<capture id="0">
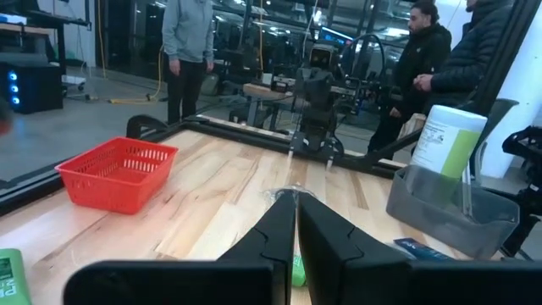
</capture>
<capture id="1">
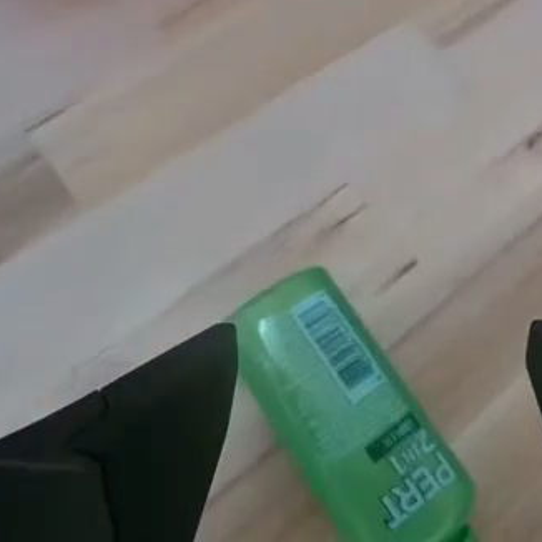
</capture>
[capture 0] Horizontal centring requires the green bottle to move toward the right.
